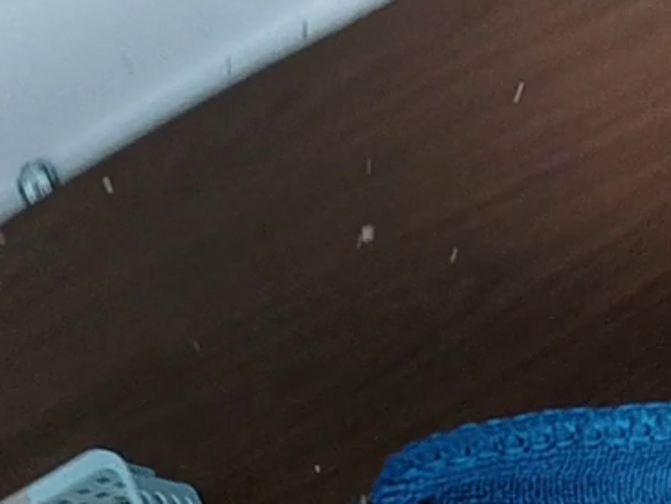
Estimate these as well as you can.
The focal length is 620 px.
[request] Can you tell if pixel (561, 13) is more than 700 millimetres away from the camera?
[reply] nope
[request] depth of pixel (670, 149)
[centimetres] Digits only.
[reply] 34.1
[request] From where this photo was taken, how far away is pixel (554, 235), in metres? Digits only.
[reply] 0.343
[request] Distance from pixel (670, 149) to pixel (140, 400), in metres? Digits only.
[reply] 0.370
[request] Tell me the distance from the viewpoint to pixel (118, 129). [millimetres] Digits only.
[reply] 498
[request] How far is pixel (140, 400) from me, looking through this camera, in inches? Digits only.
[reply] 14.7
